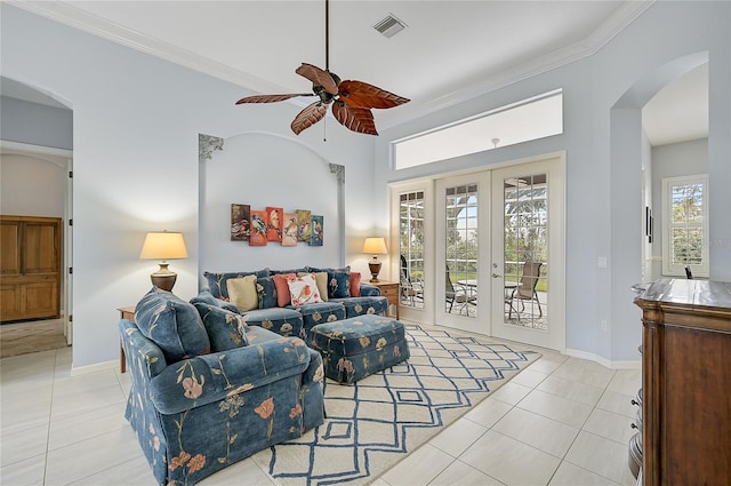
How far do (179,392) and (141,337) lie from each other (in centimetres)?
47

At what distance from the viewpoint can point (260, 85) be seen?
14.8ft

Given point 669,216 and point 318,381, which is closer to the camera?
point 318,381

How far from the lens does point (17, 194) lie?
532cm

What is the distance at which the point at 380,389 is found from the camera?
287cm

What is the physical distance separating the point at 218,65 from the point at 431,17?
2.61 metres

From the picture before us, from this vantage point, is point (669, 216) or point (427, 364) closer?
point (427, 364)

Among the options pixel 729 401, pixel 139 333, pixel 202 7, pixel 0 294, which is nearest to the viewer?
pixel 729 401

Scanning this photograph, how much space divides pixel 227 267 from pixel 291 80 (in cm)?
266

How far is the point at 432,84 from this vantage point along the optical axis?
4.50 meters

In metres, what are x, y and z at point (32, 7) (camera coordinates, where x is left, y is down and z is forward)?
(3.05, -2.15, 3.01)

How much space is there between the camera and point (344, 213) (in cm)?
555

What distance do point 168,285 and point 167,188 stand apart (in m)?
1.14

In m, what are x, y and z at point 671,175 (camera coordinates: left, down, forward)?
(-5.47, -1.21, 5.89)

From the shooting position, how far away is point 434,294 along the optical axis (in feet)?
17.1

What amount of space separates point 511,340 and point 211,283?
12.6ft

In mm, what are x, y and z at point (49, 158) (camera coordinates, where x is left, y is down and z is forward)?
(4195, -1123, 4367)

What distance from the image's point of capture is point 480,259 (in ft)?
15.2

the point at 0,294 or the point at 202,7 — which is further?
the point at 0,294

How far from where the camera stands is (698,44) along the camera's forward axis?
244 centimetres

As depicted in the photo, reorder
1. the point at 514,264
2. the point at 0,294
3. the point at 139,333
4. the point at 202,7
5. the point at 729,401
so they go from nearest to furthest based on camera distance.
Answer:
the point at 729,401
the point at 139,333
the point at 202,7
the point at 514,264
the point at 0,294

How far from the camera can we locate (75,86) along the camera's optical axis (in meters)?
3.24

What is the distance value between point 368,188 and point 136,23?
12.3 ft
